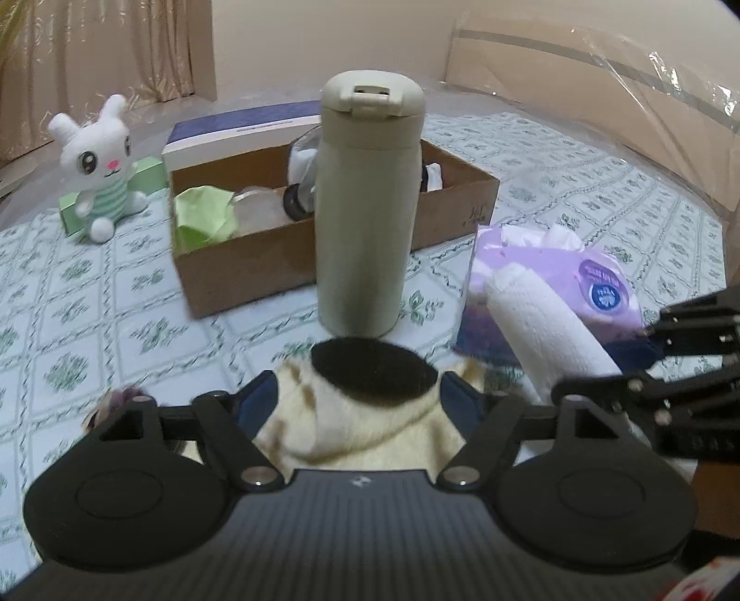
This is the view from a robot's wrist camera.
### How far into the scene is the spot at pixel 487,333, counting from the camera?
23.0 cm

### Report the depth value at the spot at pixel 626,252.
37.1 cm

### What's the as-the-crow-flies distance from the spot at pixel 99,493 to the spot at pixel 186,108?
138.7 cm

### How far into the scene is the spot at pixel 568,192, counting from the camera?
48.4 cm

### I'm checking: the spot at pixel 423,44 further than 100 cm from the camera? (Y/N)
Y

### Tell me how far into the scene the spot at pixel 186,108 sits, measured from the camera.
104.8 cm

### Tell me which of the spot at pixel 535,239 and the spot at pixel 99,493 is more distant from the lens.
The spot at pixel 535,239

